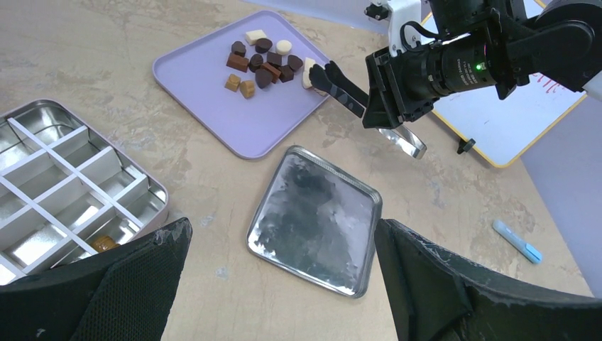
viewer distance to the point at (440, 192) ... 59.7 centimeters
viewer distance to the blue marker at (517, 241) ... 60.6 centimeters
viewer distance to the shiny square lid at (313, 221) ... 45.1 centimeters
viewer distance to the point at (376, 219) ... 49.8 centimeters
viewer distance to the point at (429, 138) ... 65.8 centimeters
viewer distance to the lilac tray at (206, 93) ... 47.8 centimeters
